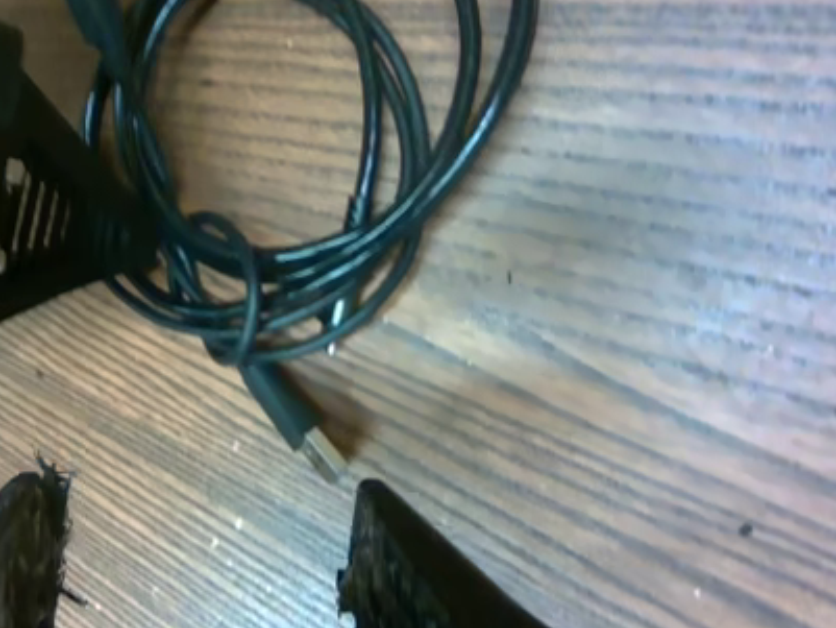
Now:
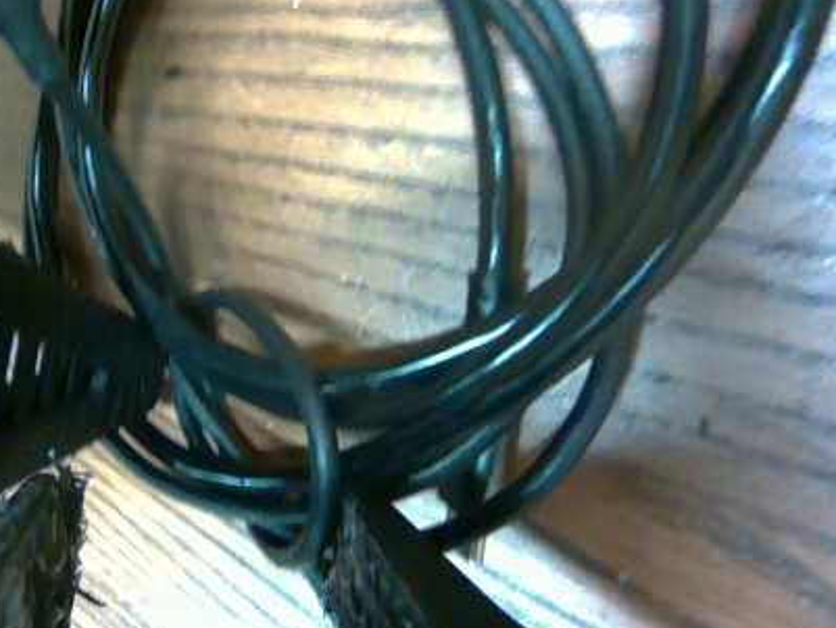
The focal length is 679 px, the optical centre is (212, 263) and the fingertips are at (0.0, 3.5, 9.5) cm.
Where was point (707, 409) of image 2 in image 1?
[509, 268]
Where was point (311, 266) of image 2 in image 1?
[290, 201]
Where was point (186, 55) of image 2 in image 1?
[216, 72]
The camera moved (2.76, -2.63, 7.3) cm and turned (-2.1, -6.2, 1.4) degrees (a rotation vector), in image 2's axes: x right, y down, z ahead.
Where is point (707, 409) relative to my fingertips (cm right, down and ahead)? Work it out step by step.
In image 1: (509, 268)
Lens distortion: small
Corrected for the turn = (509, 268) rotated by (2.1, 6.2, -1.4) degrees = (601, 234)
Shift in y = 234 − 409 = -175 px
Pixels from centre = 234 − 263 = -29 px
Depth = (focal length × move down − pixels from centre × move ahead) / shift = (679 × (-2.63) − (-29) × 7.3) / (-175) = (-1785.77 − (-211.7)) / (-175) = -1574.07 / (-175) = 9.0 cm
Right of the camera = (x − centre x) × depth / focal length = (707 − 212) × 9.0 / 679 = 6.6 cm
Down from the camera = (y − centre y) × depth / focal length = (409 − 263) × 9.0 / 679 = 1.9 cm
Offset = (right, down, depth) − fingertips = (6.6, 1.9, 9.0) − (0.0, 3.5, 9.5) = (6.6, -1.6, -0.5) cm
Between the fingers? no
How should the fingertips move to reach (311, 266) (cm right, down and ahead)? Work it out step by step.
In image 1: (290, 201)
Lens distortion: small
Corrected for the turn = (290, 201) rotated by (2.1, 6.2, -1.4) degrees = (364, 172)
Shift in y = 172 − 266 = -94 px
Pixels from centre = 172 − 263 = -91 px
Depth = (focal length × move down − pixels from centre × move ahead) / shift = (679 × (-2.63) − (-91) × 7.3) / (-94) = (-1785.77 − (-664.3)) / (-94) = -1121.47 / (-94) = 11.9 cm
Right of the camera = (x − centre x) × depth / focal length = (311 − 212) × 11.9 / 679 = 1.7 cm
Down from the camera = (y − centre y) × depth / focal length = (266 − 263) × 11.9 / 679 = 0.1 cm
Offset = (right, down, depth) − fingertips = (1.7, 0.1, 11.9) − (0.0, 3.5, 9.5) = (1.7, -3.4, 2.4) cm
Between the fingers? no
